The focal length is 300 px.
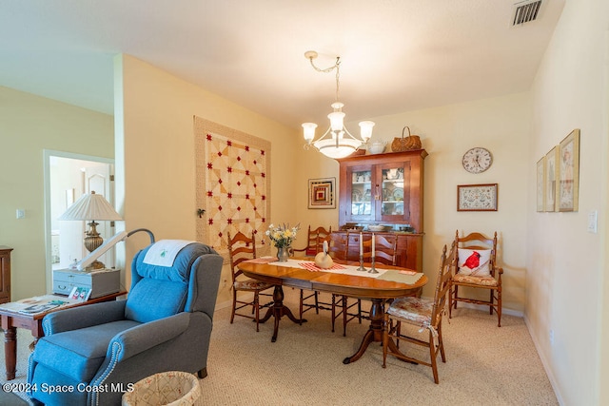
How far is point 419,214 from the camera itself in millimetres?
3854

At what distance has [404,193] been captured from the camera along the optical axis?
3957 millimetres

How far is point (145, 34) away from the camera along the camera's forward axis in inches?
93.6

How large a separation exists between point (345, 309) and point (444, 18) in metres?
2.57

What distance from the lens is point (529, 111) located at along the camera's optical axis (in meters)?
3.43

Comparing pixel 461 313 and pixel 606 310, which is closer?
pixel 606 310

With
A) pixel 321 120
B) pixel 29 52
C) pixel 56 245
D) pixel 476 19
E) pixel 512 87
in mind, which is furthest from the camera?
pixel 56 245

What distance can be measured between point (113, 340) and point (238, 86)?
2761 mm

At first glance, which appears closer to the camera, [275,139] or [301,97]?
[301,97]

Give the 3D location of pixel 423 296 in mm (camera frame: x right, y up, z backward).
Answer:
(1660, -1296, -4117)

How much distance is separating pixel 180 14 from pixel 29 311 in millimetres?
2344

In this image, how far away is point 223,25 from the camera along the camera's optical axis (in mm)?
2244

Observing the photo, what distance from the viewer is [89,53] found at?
265 cm

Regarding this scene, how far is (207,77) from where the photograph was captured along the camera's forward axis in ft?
10.4

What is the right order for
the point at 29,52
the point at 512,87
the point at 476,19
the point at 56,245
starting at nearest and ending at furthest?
1. the point at 476,19
2. the point at 29,52
3. the point at 512,87
4. the point at 56,245

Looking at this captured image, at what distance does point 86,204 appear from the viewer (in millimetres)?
2461

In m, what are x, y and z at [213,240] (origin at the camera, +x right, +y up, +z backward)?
(-1.12, -0.46, -3.64)

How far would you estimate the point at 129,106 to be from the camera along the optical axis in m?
2.74

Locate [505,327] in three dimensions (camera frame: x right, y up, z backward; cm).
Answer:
(211, -131, -311)

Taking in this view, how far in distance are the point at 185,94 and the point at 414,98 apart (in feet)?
8.93

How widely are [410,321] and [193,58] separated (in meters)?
2.93

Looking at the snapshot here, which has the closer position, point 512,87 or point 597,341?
point 597,341

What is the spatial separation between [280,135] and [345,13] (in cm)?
280
